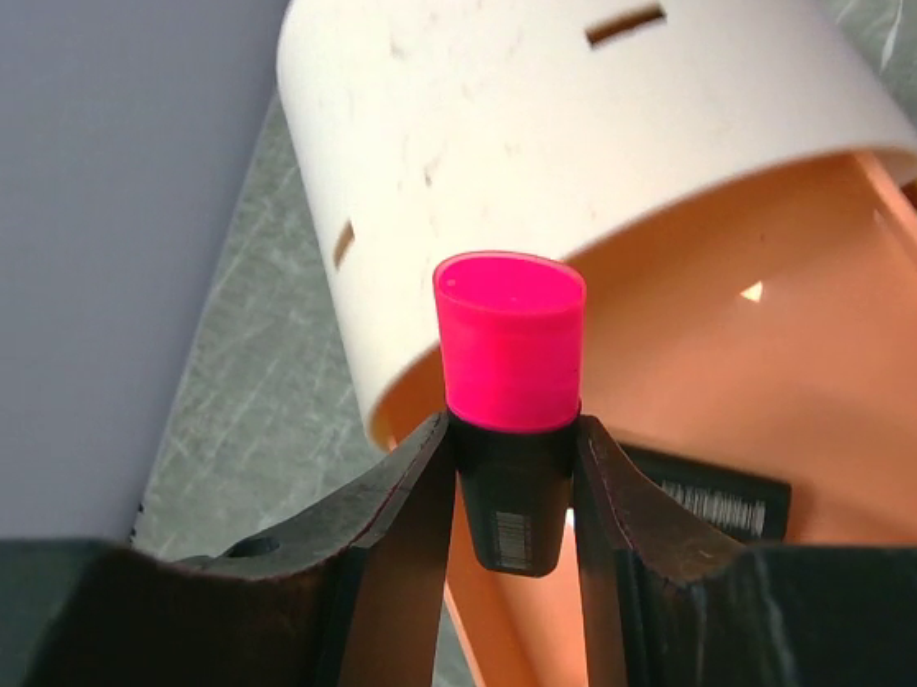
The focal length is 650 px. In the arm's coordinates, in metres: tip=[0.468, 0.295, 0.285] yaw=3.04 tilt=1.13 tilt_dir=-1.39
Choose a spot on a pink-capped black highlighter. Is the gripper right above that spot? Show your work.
Pink-capped black highlighter: at (510, 344)
Where the gripper would land: (652, 439)
Gap right in the image ≈ 0.022 m (as if seen from straight overhead; perspective puts the point's pixel left of the landing spot)
Gap up in the image ≈ 0.012 m
Image right, in the arm's axes = (cos(yaw), sin(yaw)) = (cos(3.04), sin(3.04)) = (-0.995, 0.101)
Image up, in the arm's axes = (-sin(yaw), cos(yaw)) = (-0.101, -0.995)
Move = gap right × image right + gap up × image up = 0.022 × (-0.995, 0.101) + 0.012 × (-0.101, -0.995) = (-0.023, -0.010) m
New position = tip + move = (0.468, 0.295) + (-0.023, -0.010) = (0.445, 0.285) m
Distance to move = √((-0.023)² + (-0.010)²) = 0.025 m
Lined up (within 0.02 m)? 0.025 ≥ 0.02, so no
